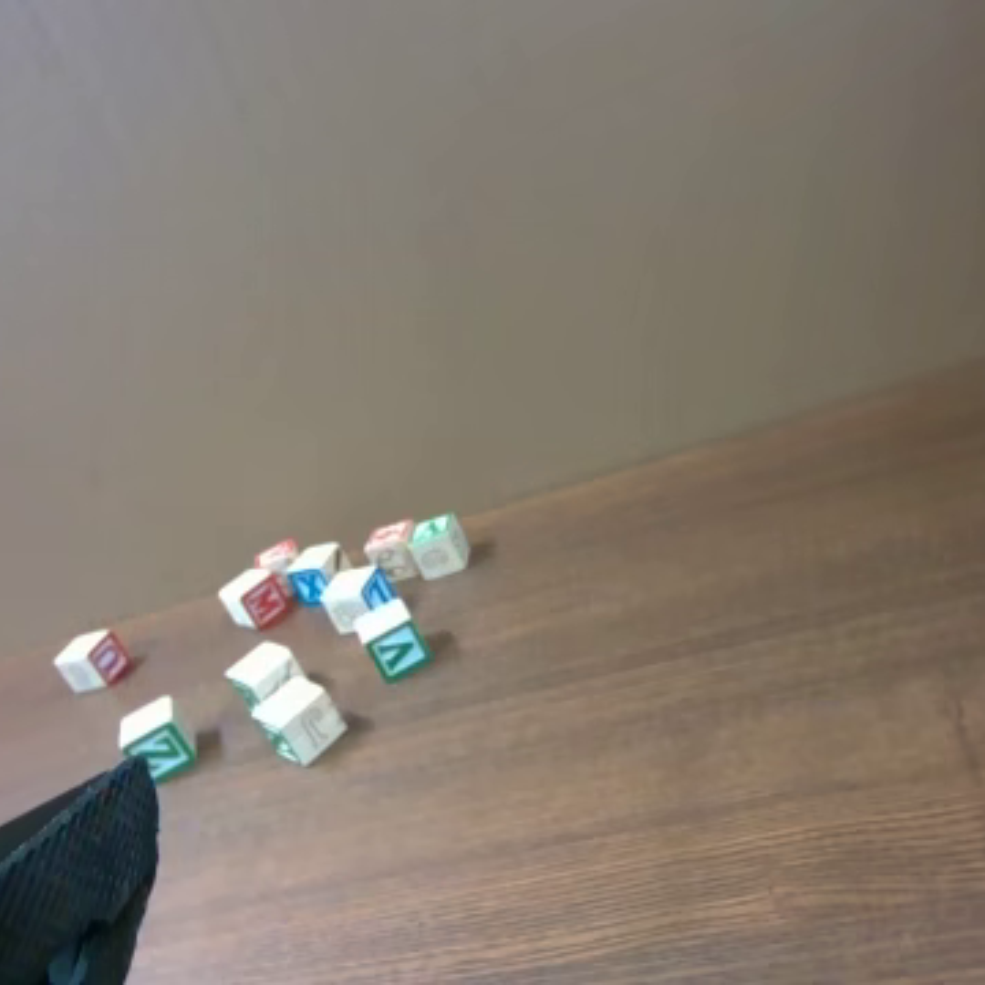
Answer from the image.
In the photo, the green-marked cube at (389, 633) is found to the left of the gripper.
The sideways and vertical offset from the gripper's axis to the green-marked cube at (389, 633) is 0.113 m left and 0.211 m down.
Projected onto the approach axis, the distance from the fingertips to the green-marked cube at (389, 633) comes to 0.350 m.
